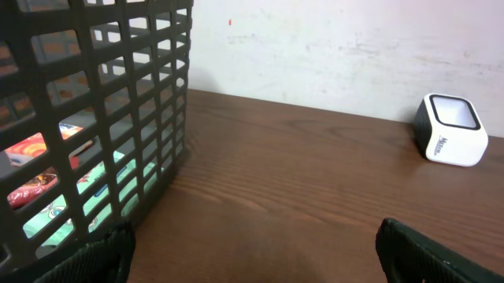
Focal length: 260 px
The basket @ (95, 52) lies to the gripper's left.
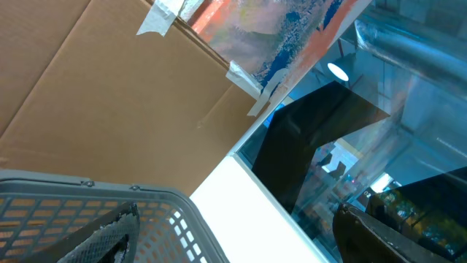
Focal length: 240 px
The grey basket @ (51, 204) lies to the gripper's left.
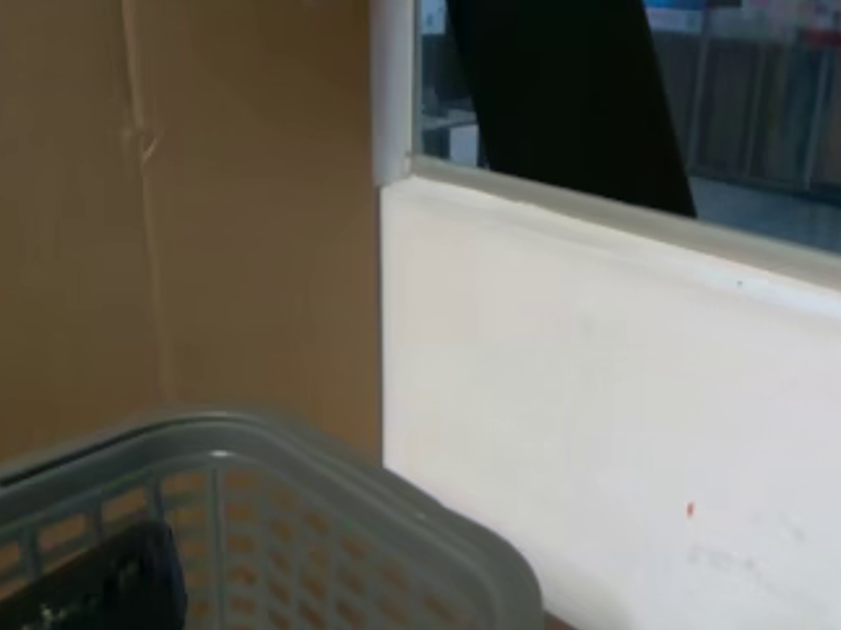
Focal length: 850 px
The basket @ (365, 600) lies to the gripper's left.
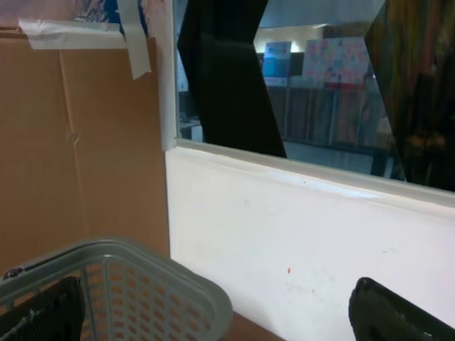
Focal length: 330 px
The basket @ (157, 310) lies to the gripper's left.
